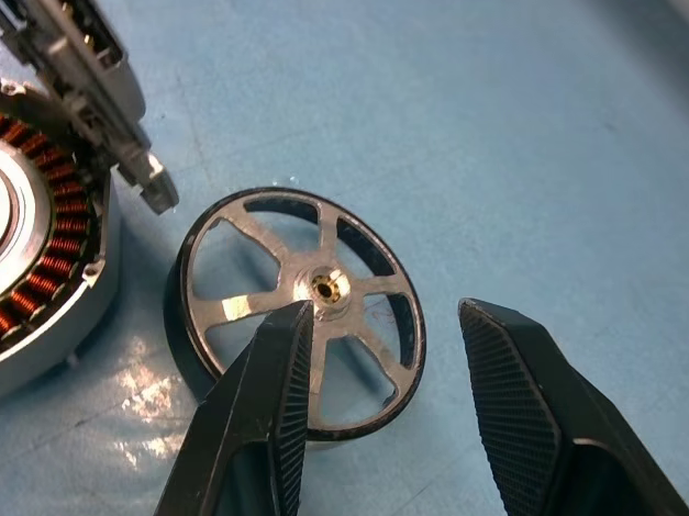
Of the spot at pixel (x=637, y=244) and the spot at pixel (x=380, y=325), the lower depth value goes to the spot at pixel (x=380, y=325).
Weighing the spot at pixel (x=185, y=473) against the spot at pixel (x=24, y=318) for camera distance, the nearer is the spot at pixel (x=185, y=473).
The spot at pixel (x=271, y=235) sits fifteen centimetres from the camera.
